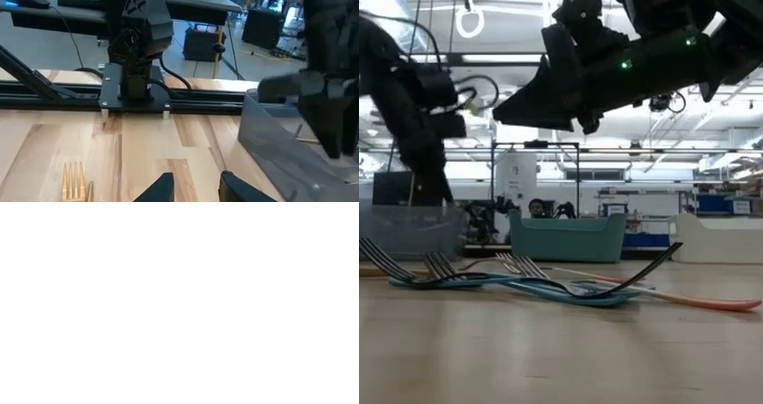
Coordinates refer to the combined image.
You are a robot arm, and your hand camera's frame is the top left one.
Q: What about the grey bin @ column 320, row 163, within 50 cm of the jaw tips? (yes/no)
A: Yes
